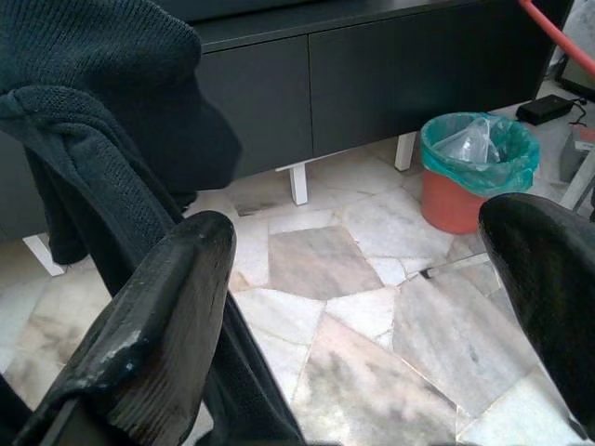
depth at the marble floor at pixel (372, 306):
34.3 in.
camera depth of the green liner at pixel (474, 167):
33.2 in.
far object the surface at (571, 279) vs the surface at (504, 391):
The surface at (504, 391).
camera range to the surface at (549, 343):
3.0 in.
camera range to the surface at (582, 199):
21.6 in.
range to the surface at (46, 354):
32.7 in.
